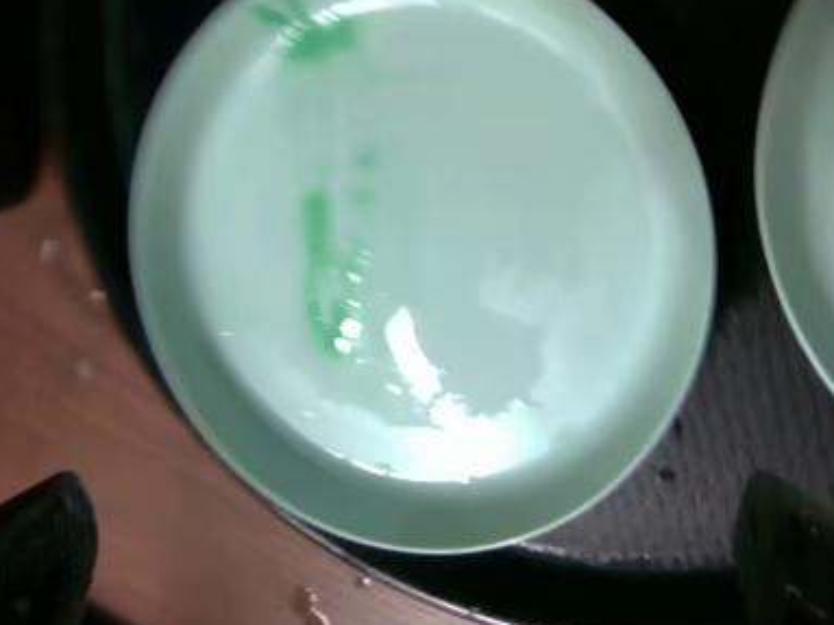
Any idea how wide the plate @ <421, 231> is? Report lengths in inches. Around 7.6 in.
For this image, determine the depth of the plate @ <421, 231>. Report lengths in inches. Around 9.0 in.
